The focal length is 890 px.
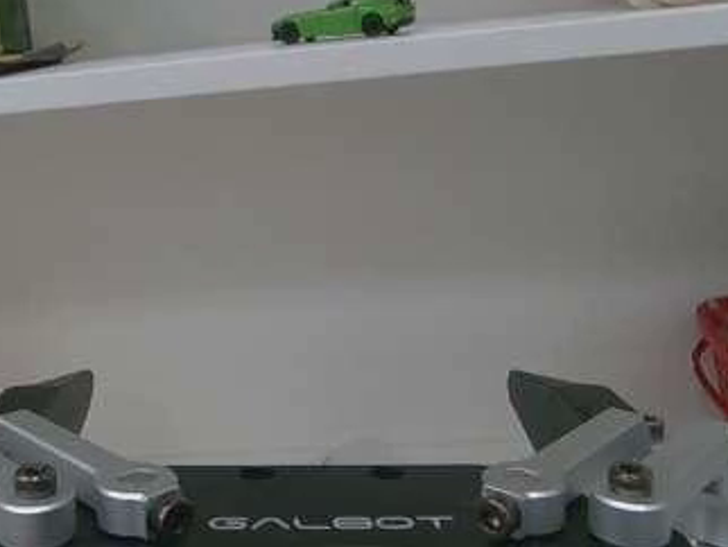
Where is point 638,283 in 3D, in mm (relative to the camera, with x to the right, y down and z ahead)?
(211, 6, 726)

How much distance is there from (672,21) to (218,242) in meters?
0.399

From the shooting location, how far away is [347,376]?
0.749m

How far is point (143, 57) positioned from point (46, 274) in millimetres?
266

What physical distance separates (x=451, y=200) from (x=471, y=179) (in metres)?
0.022

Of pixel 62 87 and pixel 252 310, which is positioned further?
pixel 252 310

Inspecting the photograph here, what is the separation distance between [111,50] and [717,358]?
0.499 metres

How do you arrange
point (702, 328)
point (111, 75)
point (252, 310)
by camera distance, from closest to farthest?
1. point (111, 75)
2. point (702, 328)
3. point (252, 310)

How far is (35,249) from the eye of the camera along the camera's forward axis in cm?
71.8

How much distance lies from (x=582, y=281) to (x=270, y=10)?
322mm

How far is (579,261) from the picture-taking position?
0.721 meters

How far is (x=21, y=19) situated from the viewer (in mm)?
561

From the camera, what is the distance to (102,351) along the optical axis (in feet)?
2.441

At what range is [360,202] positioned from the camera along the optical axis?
706mm

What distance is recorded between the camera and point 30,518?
0.128 meters

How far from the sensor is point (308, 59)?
0.438 meters

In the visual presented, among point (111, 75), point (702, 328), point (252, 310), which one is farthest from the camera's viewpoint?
point (252, 310)

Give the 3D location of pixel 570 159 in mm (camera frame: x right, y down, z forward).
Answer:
(156, -89, 697)

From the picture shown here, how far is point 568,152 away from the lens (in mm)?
695

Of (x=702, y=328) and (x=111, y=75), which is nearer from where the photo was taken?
(x=111, y=75)

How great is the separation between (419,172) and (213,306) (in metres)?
0.200

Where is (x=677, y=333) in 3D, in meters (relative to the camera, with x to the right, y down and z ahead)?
(0.243, 0.045, 0.738)

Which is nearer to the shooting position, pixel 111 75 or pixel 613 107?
pixel 111 75
